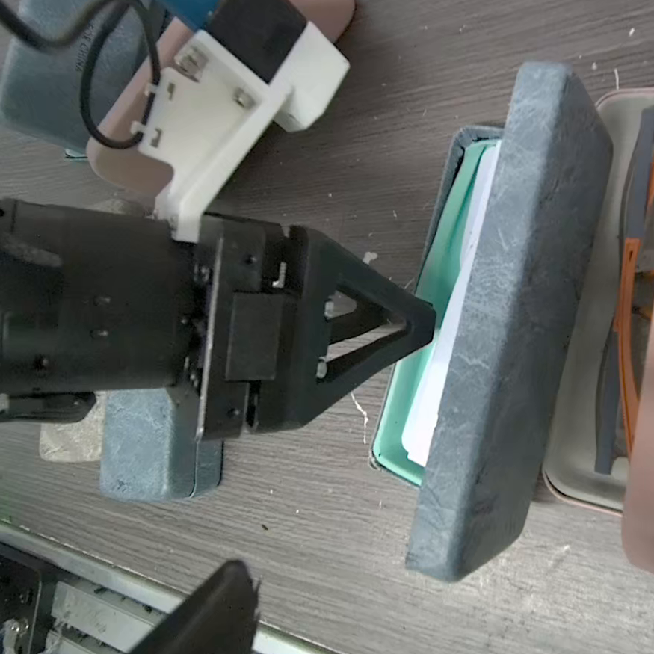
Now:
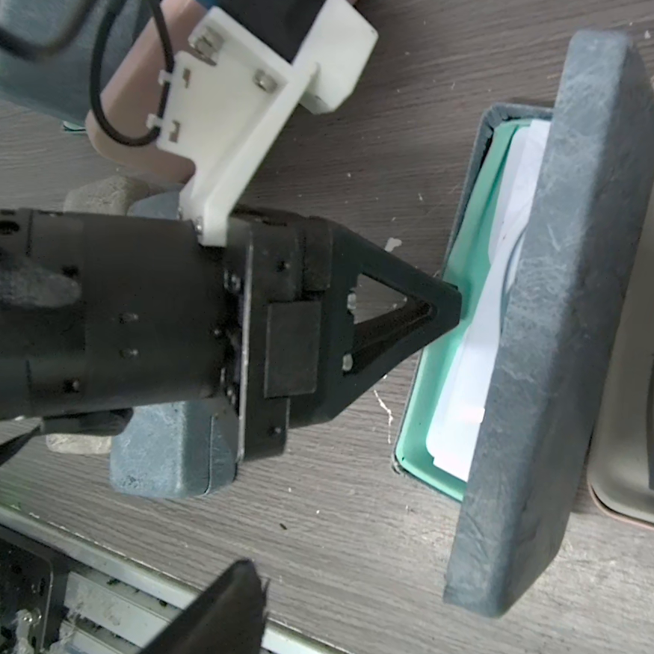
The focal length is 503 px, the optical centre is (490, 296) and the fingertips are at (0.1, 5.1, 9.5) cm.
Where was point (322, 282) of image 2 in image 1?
[290, 279]
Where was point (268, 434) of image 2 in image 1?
[228, 416]
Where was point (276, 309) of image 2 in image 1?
[242, 299]
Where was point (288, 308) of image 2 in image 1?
[253, 298]
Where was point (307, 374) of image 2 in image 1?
[268, 360]
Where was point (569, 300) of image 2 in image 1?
[517, 294]
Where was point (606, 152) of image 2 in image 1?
[549, 165]
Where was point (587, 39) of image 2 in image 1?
[532, 68]
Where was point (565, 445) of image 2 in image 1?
[519, 430]
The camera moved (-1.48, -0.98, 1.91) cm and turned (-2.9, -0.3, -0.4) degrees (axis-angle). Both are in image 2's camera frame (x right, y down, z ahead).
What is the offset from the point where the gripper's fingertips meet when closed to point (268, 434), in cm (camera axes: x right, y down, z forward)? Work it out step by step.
In image 1: (228, 416)
Lens distortion: small
Corrected for the turn = (228, 416) rotated by (2.9, 0.3, 0.4) degrees = (233, 387)
Disparity in y = 387 - 434 = -47 px
Pixels from centre = 387 - 296 = 91 px
Depth = (focal length * move down - pixels from centre * move ahead) / disparity = (503 * (-0.98) - 91 * 1.91) / (-47) = (-492.94 - 173.81) / (-47) = -666.75 / (-47) = 14.2 cm
Right of the camera: about -6.2 cm
Down from the camera: about 3.6 cm
Offset = (right, down, depth) - fingertips = (-6.2, 3.6, 14.2) - (0.1, 5.1, 9.5) = (-6.3, -1.5, 4.7) cm
Between the fingers? no
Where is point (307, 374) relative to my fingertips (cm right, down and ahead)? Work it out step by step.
In image 1: (268, 360)
Lens distortion: small
Corrected for the turn = (268, 360) rotated by (2.9, 0.3, 0.4) degrees = (272, 333)
Disparity in y = 333 - 374 = -41 px
Pixels from centre = 333 - 296 = 37 px
Depth = (focal length * move down - pixels from centre * move ahead) / disparity = (503 * (-0.98) - 37 * 1.91) / (-41) = (-492.94 - 70.67) / (-41) = -563.61 / (-41) = 13.7 cm
Right of the camera = (x - centre x) * depth / focal length = (307 - 490) * 13.7 / 503 = -5.0 cm
Down from the camera = (y - centre y) * depth / focal length = (374 - 296) * 13.7 / 503 = 2.1 cm
Offset = (right, down, depth) - fingertips = (-5.0, 2.1, 13.7) - (0.1, 5.1, 9.5) = (-5.1, -3.0, 4.2) cm
Between the fingers? no
